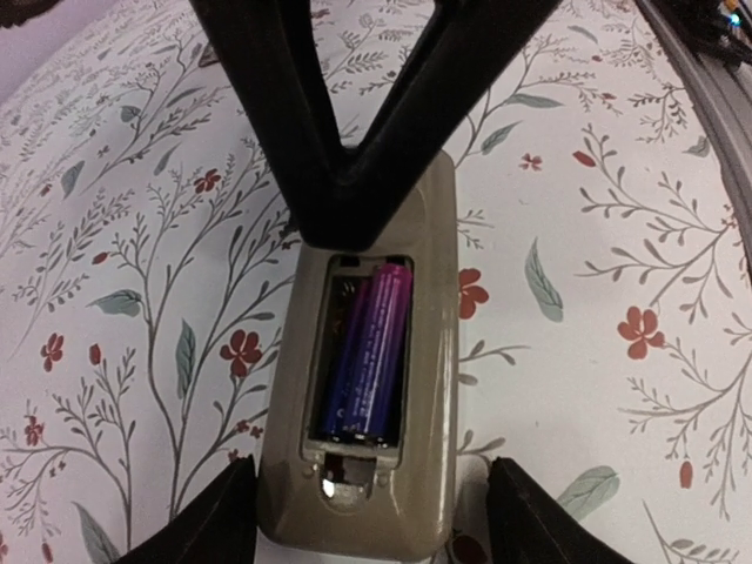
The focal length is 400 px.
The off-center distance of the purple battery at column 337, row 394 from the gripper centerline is 0.9 centimetres to the left.
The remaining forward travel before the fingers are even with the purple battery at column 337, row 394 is 0.9 centimetres.
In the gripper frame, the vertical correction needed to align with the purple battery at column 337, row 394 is 2.2 centimetres up.
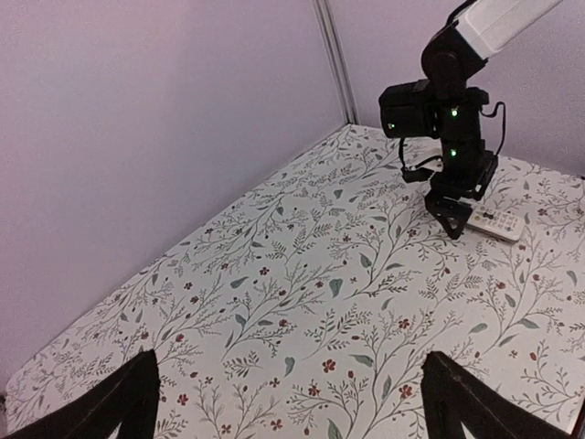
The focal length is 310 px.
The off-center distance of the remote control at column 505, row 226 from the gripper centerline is 31.8 centimetres to the right.
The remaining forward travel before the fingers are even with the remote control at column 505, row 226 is 28.2 centimetres.
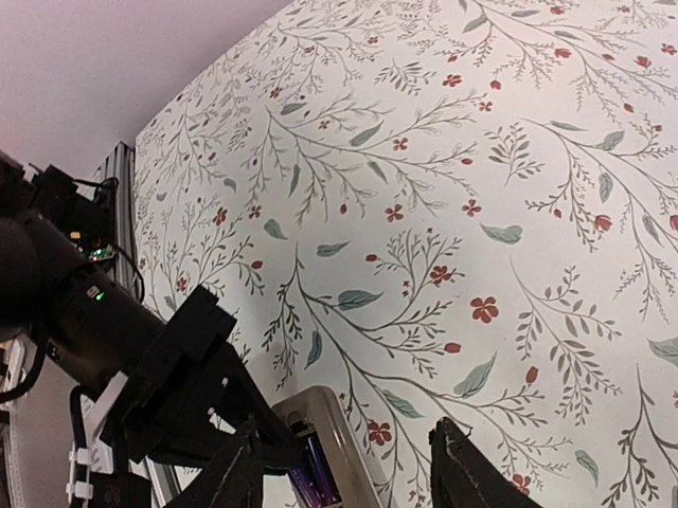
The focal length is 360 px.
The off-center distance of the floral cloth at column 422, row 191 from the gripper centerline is 5.7 centimetres to the right.
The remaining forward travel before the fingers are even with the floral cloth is 18.1 centimetres.
